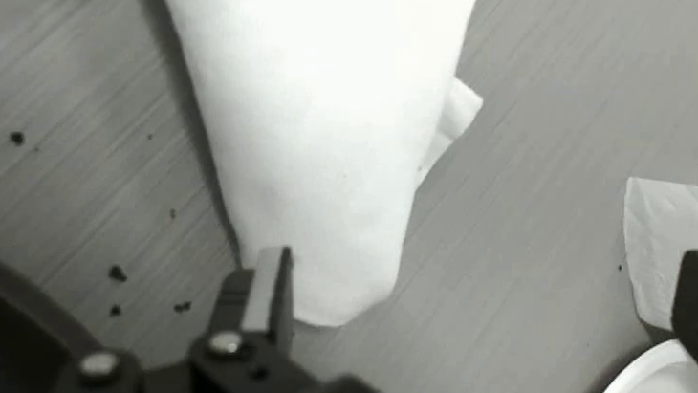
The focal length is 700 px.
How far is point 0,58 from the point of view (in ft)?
0.71

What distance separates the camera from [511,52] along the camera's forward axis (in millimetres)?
343

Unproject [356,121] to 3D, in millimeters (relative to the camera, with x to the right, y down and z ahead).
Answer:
(2, -25, 233)

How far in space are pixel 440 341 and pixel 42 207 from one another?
199 millimetres

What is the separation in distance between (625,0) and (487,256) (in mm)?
165

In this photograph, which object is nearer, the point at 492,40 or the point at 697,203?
the point at 492,40

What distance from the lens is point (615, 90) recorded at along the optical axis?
39.7cm

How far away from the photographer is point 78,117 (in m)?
0.23

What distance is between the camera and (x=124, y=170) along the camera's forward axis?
0.24 metres

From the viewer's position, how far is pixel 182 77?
0.25 metres

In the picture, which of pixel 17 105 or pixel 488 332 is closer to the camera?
pixel 17 105

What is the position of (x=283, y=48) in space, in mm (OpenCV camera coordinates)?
(-20, -46, 217)

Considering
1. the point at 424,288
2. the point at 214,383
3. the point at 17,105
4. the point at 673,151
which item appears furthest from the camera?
the point at 673,151

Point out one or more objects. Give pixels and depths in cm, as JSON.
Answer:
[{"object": "folded white cloth", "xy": [320, 107], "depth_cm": 22.6}]

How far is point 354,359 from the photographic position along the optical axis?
1.039 feet

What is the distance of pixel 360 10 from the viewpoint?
0.23 meters

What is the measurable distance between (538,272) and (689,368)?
14.5 cm

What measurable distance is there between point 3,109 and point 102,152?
3.3cm
